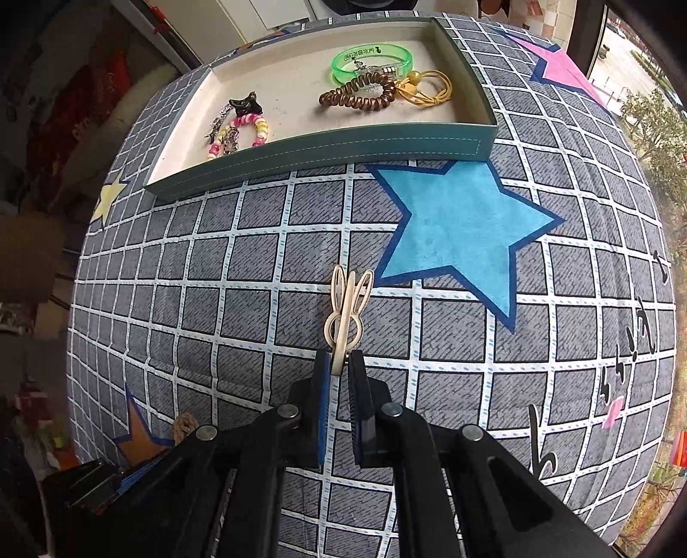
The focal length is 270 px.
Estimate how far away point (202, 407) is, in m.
0.16
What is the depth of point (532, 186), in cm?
13.1
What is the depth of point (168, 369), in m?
0.18
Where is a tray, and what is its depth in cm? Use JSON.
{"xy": [287, 70], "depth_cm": 21.5}
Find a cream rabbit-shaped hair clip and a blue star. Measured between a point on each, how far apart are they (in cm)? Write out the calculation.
Cream rabbit-shaped hair clip: pixel (347, 303), depth: about 13.4 cm
Blue star: pixel (463, 227), depth: about 14.0 cm
Difference across the image: about 8.2 cm
Depth difference = 14.0 - 13.4 = 0.6 cm
Straight-line distance = sqrt(difference across the image^2 + depth difference^2) = sqrt(8.2^2 + 0.6^2) = 8.2 cm
